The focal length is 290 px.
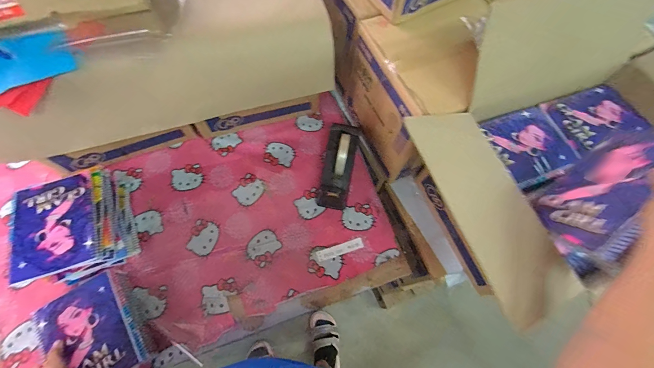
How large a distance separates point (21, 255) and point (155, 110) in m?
0.373

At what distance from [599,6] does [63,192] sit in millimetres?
1053

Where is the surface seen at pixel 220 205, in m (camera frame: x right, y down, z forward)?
(-0.272, 0.056, 0.733)

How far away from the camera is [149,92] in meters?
0.572

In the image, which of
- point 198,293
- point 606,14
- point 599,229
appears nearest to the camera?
point 599,229

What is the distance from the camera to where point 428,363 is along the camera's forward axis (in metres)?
1.173

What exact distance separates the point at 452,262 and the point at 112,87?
0.842 meters

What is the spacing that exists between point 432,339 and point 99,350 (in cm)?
114.3

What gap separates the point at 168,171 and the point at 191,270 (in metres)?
0.276

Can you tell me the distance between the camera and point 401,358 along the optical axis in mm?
1240

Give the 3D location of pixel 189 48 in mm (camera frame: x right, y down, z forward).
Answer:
(-266, -261, 553)

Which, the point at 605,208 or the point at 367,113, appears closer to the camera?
the point at 605,208

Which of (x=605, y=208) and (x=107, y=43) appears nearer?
(x=605, y=208)

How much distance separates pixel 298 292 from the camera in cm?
66.1

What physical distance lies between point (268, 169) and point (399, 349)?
102.2cm

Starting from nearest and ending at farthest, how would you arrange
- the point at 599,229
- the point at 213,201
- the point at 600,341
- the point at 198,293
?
the point at 600,341 < the point at 599,229 < the point at 198,293 < the point at 213,201

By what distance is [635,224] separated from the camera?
13.80 inches

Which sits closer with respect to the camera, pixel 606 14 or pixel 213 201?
pixel 606 14

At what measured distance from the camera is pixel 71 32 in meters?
0.542

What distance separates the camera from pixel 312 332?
1221mm

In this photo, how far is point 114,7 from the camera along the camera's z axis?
0.516 m

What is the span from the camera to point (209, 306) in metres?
0.639

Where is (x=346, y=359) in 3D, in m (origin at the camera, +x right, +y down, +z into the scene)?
(0.090, 0.801, 1.311)
